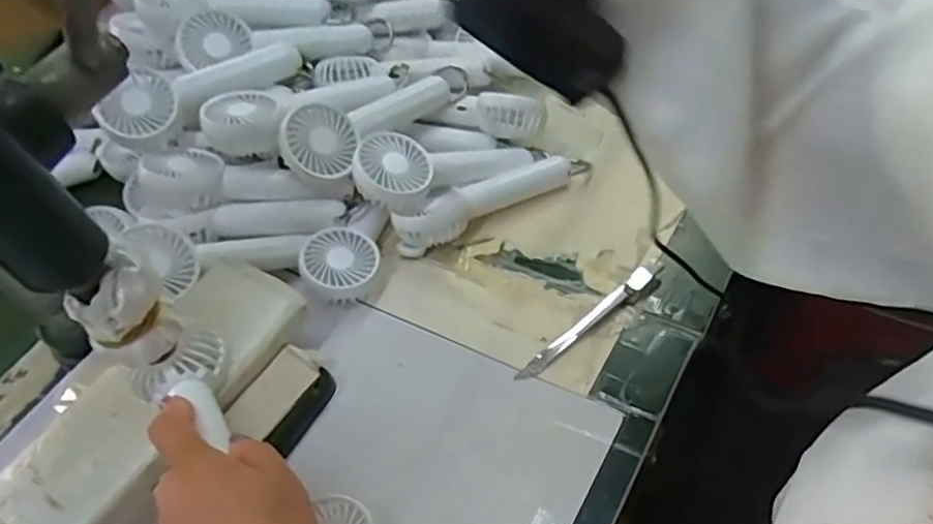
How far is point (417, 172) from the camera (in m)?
0.501
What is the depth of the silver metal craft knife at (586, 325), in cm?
47.5
